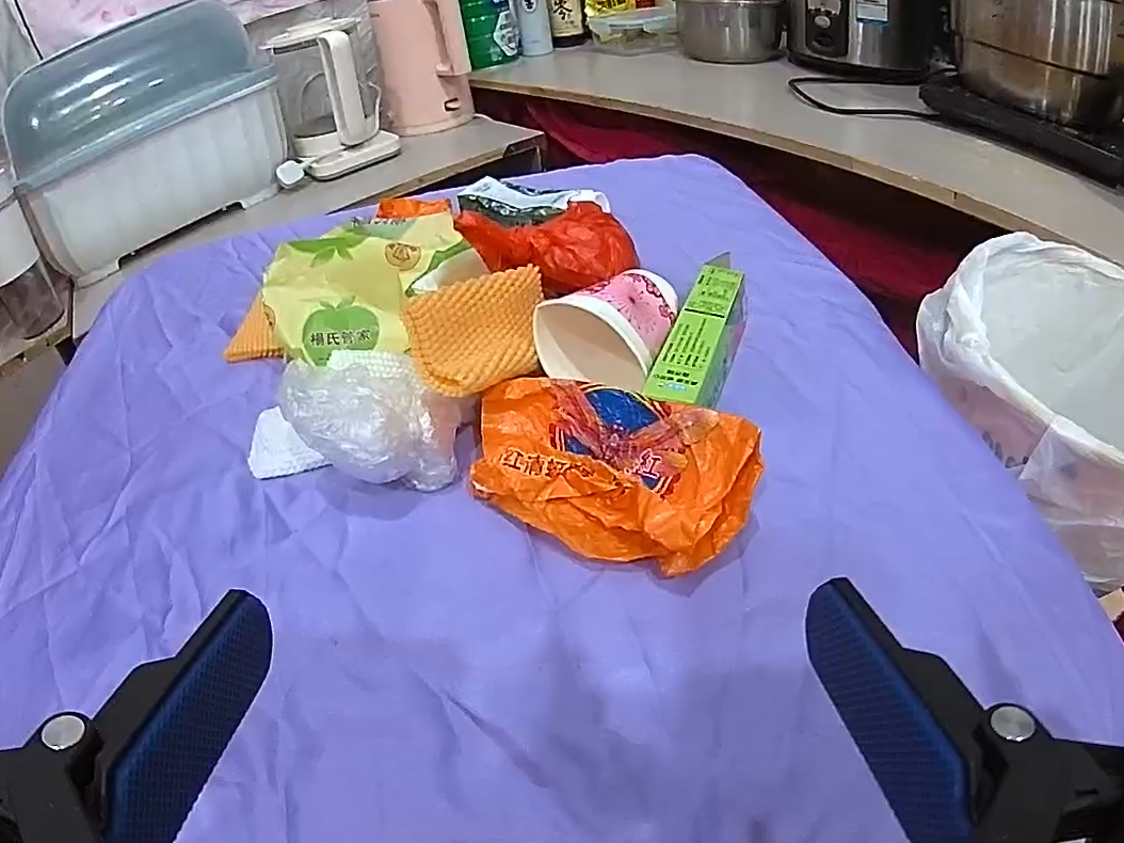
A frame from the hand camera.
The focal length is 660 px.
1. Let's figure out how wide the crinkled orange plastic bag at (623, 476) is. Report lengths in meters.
About 0.082 meters
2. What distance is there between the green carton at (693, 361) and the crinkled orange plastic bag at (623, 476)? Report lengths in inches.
About 3.2 inches
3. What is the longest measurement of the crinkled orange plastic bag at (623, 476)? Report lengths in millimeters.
About 133 millimeters
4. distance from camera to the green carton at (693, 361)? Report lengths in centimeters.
About 34.0 centimeters
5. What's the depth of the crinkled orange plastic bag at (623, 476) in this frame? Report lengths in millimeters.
About 300 millimeters
